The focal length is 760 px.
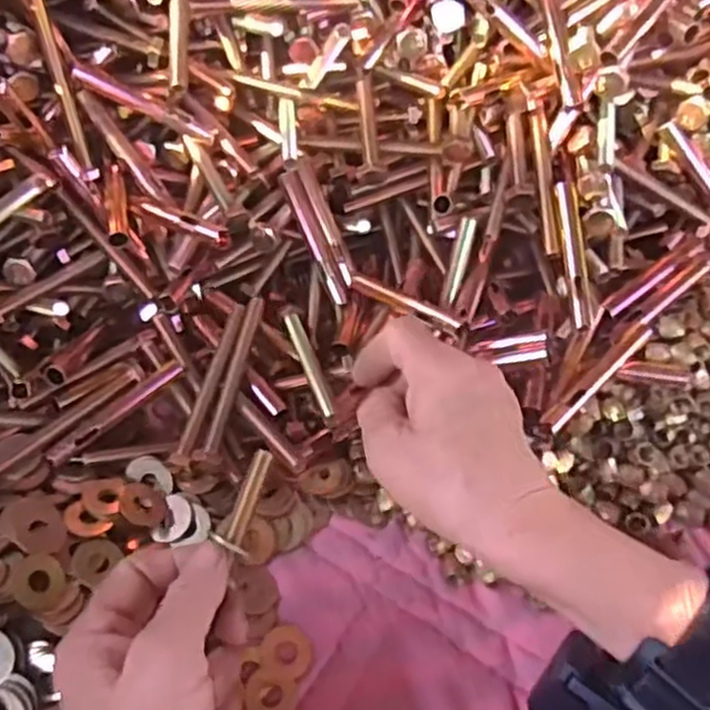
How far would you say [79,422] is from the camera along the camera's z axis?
393 millimetres

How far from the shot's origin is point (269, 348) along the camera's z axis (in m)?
0.445

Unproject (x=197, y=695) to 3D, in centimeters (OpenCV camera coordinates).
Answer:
(-5.4, 11.7, 25.7)

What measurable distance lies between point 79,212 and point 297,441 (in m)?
0.183

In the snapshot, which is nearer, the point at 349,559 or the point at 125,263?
the point at 349,559

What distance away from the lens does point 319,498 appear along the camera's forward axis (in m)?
0.407

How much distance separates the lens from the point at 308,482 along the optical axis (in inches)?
16.07

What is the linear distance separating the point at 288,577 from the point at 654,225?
1.055ft

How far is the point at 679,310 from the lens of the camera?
449 millimetres

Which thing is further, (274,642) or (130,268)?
(130,268)

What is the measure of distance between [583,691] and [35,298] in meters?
0.334

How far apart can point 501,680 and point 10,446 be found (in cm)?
27.1

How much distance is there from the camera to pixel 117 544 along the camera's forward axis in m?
0.372

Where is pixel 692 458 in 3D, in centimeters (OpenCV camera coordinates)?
(18.1, 5.6, 42.0)

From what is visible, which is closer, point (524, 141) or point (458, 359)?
point (458, 359)

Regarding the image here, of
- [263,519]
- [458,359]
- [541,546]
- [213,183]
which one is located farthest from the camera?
[213,183]

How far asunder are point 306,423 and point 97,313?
0.484 feet

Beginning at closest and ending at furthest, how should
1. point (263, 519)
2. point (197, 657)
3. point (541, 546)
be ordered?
point (197, 657)
point (541, 546)
point (263, 519)

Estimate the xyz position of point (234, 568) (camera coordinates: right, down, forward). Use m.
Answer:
(-0.061, 0.108, 0.378)

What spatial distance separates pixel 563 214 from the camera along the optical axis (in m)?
0.429

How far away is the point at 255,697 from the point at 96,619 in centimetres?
9.4

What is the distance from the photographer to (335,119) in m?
0.473

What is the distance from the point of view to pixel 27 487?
1.236 ft
